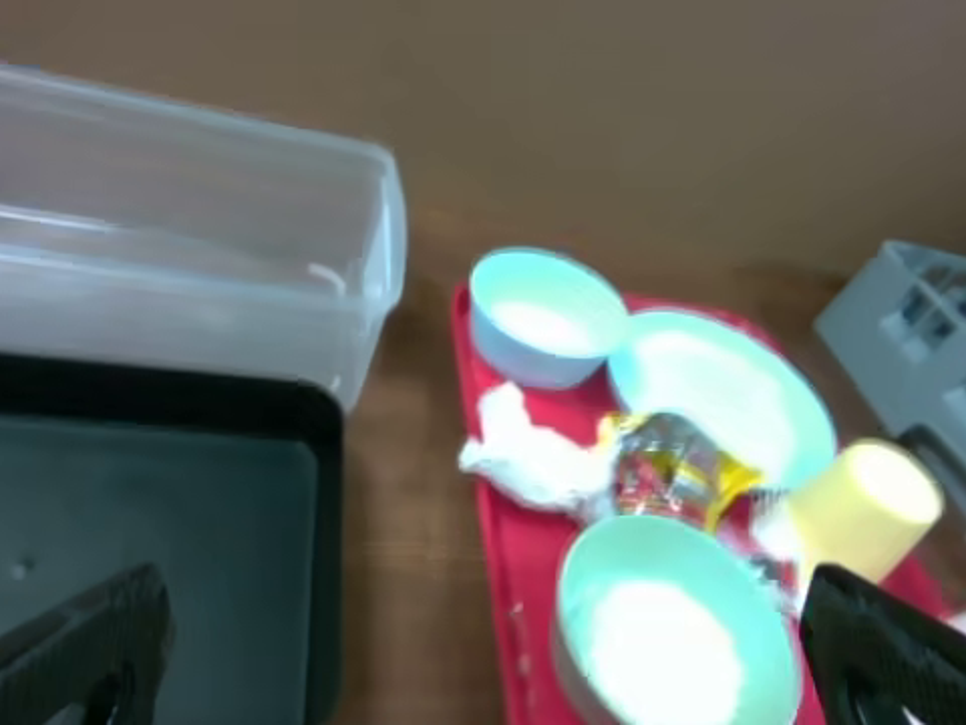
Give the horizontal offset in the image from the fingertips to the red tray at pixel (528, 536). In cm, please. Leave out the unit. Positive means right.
2.0
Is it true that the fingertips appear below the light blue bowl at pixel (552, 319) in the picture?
yes
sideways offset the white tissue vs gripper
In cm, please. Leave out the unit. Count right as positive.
3.3
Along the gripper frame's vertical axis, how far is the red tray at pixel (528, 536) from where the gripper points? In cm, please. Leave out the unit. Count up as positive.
-17.6
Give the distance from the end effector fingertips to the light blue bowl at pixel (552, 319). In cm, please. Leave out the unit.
39.5
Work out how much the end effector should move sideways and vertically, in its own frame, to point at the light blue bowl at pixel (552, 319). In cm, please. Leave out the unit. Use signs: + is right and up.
4.4, -11.0
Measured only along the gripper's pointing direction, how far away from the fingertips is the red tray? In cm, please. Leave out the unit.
21.7
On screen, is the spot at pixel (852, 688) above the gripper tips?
no
